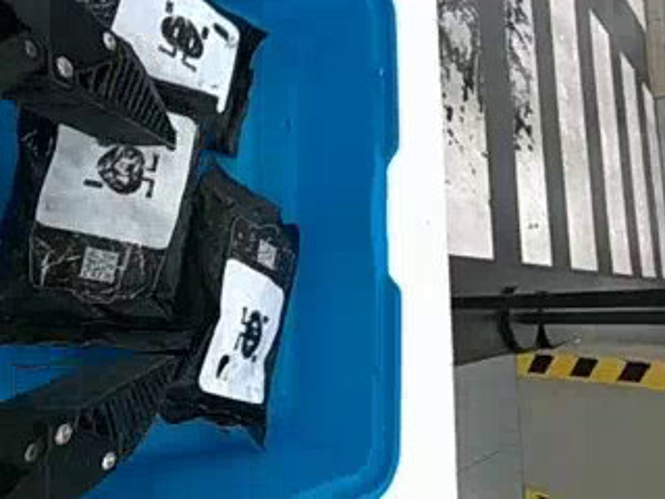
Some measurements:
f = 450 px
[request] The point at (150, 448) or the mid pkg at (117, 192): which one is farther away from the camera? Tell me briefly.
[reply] The point at (150, 448) is further.
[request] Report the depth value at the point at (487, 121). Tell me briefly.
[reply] 2.21 meters, roughly.
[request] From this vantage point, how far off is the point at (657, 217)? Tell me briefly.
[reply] 4.72 meters.
